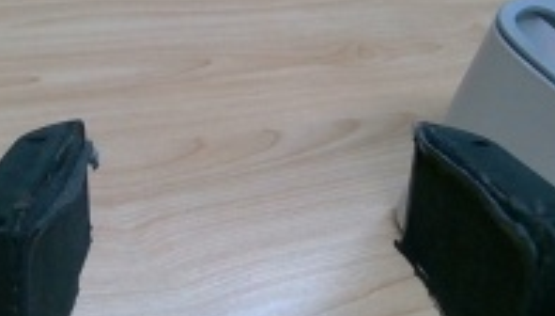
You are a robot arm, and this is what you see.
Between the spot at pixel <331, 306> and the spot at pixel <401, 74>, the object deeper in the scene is the spot at pixel <401, 74>.
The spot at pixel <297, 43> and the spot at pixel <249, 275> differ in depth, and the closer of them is the spot at pixel <249, 275>.
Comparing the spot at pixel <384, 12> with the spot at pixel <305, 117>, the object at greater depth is the spot at pixel <384, 12>.
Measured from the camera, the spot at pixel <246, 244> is 274 millimetres away.
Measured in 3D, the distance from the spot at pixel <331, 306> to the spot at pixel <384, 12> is 243 millimetres.
